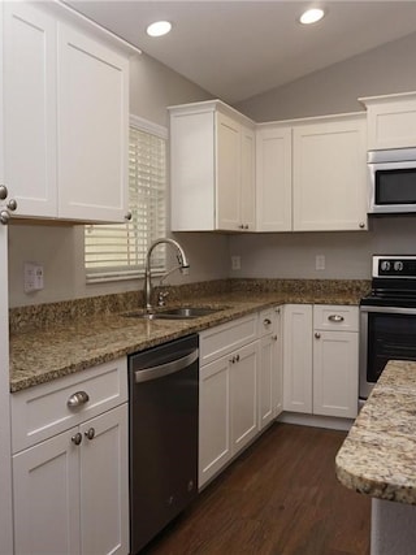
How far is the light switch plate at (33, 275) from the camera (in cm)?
239.1
